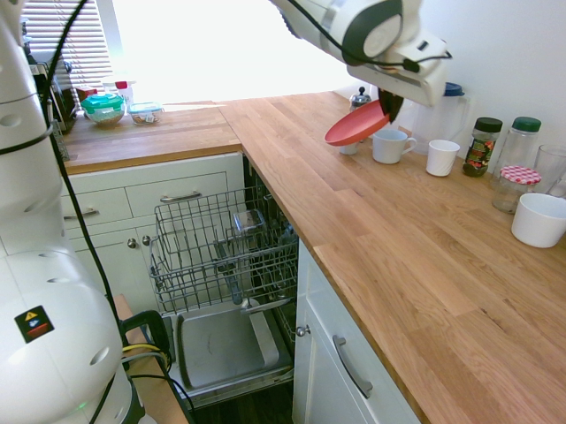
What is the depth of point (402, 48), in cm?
55.5
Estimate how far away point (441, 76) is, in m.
0.577
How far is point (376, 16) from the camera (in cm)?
46.2
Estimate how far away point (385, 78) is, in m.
0.643
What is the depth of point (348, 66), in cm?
69.5
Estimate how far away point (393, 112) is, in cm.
71.0
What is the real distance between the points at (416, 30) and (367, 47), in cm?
11.8
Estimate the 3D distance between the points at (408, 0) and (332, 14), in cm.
11.5
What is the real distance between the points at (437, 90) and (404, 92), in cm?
6.2
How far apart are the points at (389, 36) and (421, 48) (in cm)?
9.0
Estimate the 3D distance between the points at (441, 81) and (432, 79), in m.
0.028
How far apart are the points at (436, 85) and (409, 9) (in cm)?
13.5
